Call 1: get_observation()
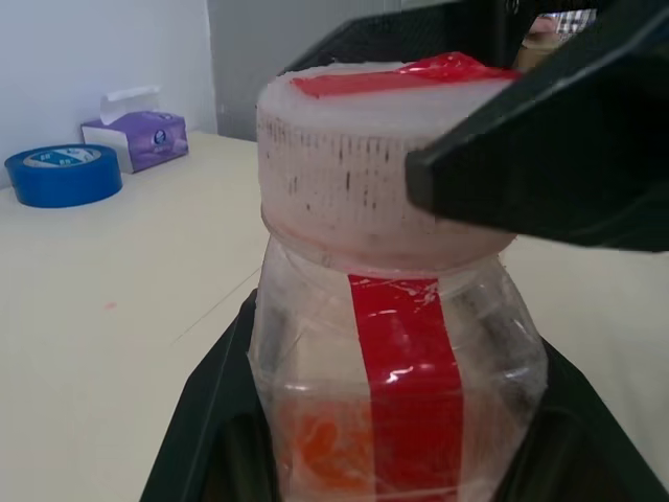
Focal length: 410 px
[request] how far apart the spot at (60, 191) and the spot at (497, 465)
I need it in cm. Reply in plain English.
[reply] The segment joining the spot at (60, 191) and the spot at (497, 465) has a length of 57.4 cm.
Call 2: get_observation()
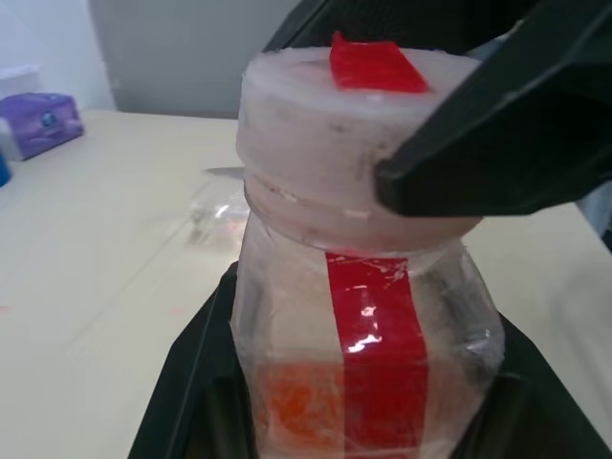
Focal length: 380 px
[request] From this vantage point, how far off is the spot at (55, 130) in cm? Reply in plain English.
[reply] The distance from the camera to the spot at (55, 130) is 57.1 cm.
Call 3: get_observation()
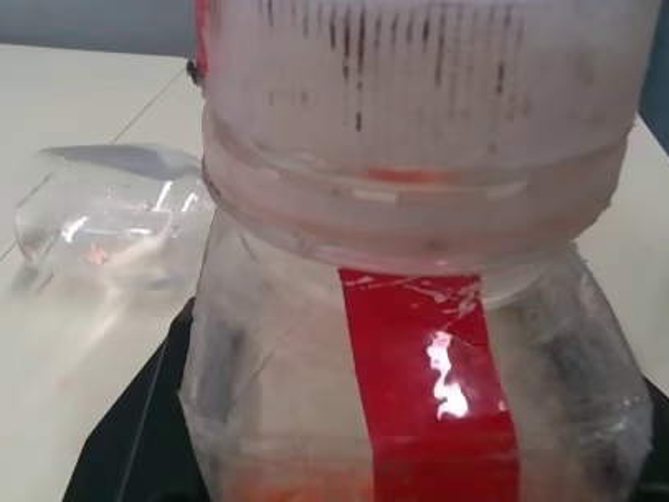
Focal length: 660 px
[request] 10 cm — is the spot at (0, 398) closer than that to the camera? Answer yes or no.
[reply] no
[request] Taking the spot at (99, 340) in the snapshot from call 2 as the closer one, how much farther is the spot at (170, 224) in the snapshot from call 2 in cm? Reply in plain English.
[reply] The additional distance from the camera to the spot at (170, 224) in the snapshot from call 2, beyond the spot at (99, 340) in the snapshot from call 2, is 11.8 cm.
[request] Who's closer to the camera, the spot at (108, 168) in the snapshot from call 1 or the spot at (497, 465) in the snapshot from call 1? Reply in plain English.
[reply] Comparing how far the spot at (108, 168) in the snapshot from call 1 and the spot at (497, 465) in the snapshot from call 1 are from the camera, the nearer is the spot at (497, 465) in the snapshot from call 1.
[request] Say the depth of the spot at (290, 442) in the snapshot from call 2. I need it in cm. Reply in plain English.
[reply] Seen from the camera, the spot at (290, 442) in the snapshot from call 2 lies at a depth of 6.1 cm.
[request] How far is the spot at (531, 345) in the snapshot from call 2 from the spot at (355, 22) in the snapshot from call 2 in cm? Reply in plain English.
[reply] As the crow flies, the spot at (531, 345) in the snapshot from call 2 to the spot at (355, 22) in the snapshot from call 2 is 6.5 cm.
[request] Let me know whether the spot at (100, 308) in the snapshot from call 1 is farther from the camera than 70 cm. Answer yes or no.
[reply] no
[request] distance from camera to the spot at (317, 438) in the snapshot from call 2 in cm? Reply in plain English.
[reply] The camera is separated from the spot at (317, 438) in the snapshot from call 2 by 6.0 cm.
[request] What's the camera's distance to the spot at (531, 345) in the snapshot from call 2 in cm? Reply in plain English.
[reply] The spot at (531, 345) in the snapshot from call 2 is at a depth of 6.5 cm.
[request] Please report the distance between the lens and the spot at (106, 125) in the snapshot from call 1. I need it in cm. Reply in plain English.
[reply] The camera sees the spot at (106, 125) in the snapshot from call 1 at a depth of 60.5 cm.
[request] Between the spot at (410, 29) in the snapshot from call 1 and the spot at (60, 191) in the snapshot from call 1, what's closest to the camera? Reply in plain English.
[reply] For the spot at (410, 29) in the snapshot from call 1 versus the spot at (60, 191) in the snapshot from call 1, closer to the camera is the spot at (410, 29) in the snapshot from call 1.
